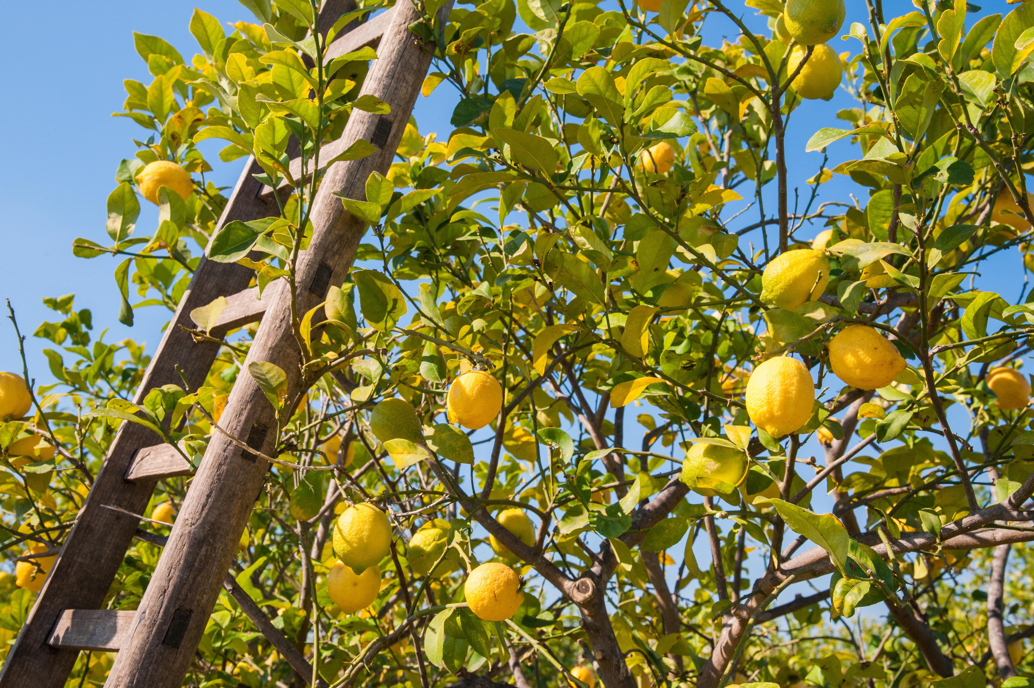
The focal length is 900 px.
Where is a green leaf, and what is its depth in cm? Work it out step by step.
Pixel: (817, 530)
Edges: (770, 499), (847, 553)
Apparent span = sqrt((847 - 770)^2 + (553 - 499)^2) = 94 px
True span: about 8.4 cm
Depth = focal length * true span / apparent span = 900 * 8.4 / 94 = 80.4 cm
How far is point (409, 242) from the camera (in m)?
1.26
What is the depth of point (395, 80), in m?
1.19
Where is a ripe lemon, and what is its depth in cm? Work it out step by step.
Pixel: (865, 358)
Edges: (829, 341), (900, 374)
Apparent span = sqrt((900 - 829)^2 + (374 - 341)^2) = 78 px
True span: about 8.1 cm
Depth = focal length * true span / apparent span = 900 * 8.1 / 78 = 93.5 cm
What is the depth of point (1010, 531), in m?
1.00
